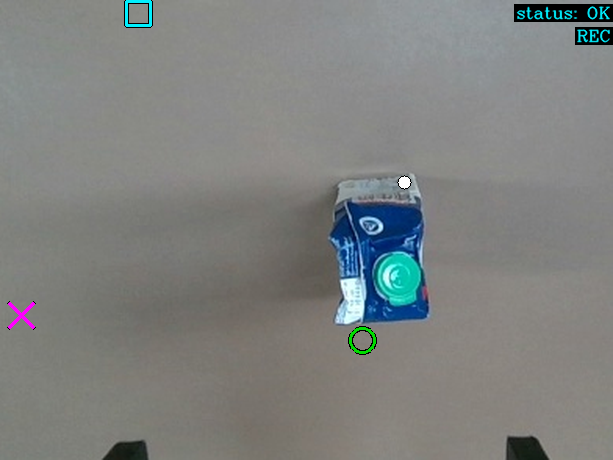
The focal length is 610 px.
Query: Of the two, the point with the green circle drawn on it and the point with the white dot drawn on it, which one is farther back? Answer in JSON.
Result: {"answer": "point with the green circle drawn on it"}
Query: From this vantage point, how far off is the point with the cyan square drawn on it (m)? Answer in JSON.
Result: {"answer_m": 0.584}
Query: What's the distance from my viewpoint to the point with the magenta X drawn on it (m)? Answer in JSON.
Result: {"answer_m": 0.672}
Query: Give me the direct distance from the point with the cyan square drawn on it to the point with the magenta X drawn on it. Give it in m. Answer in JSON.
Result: {"answer_m": 0.339}
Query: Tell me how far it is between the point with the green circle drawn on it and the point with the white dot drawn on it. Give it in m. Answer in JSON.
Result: {"answer_m": 0.183}
